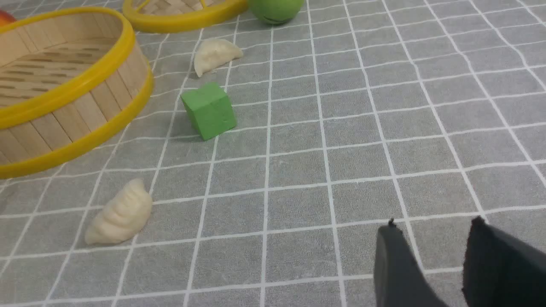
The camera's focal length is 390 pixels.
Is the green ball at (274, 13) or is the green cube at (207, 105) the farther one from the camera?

The green ball.

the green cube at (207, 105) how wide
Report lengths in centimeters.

3.8 centimeters.

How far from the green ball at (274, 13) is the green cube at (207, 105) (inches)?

8.8 inches.

